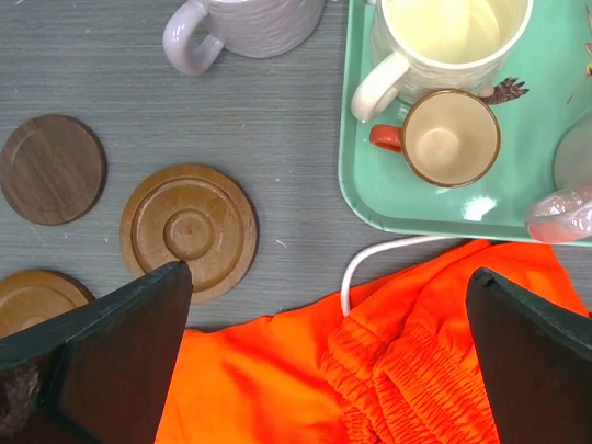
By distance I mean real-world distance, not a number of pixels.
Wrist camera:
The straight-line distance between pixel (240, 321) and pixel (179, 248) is 0.076 m.
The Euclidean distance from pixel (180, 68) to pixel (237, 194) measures 0.100 m.
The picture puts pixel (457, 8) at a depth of 0.349 m.
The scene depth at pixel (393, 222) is 0.357 m.
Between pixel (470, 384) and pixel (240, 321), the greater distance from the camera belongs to pixel (240, 321).
